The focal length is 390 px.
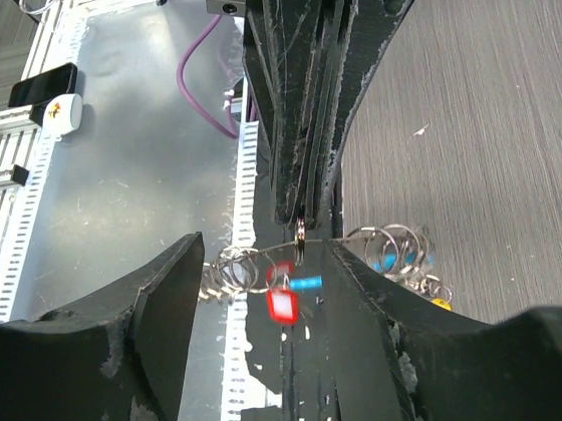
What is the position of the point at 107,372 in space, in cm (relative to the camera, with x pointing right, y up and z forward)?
(-2.7, -2.5, 6.1)

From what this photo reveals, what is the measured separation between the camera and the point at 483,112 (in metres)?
0.477

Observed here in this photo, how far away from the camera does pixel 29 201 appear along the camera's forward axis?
612mm

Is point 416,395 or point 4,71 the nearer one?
point 416,395

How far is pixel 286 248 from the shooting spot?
474mm

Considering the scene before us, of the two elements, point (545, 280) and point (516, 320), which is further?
point (545, 280)

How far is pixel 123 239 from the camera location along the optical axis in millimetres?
543

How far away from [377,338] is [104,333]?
1.86 inches

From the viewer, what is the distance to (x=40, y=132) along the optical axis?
25.95 inches

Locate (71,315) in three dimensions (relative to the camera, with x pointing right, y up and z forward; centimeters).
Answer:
(-3.9, -2.0, 7.2)

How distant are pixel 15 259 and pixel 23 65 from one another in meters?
1.961

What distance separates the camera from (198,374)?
45.5cm

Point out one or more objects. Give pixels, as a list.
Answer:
- yellow-headed key (440, 303)
- red-tagged key (283, 306)
- blue tag (307, 283)

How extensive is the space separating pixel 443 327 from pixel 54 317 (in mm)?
69

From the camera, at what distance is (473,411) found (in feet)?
0.157

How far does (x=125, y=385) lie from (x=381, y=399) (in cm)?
4.6

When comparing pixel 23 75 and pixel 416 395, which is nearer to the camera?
pixel 416 395

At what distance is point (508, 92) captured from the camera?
478 millimetres
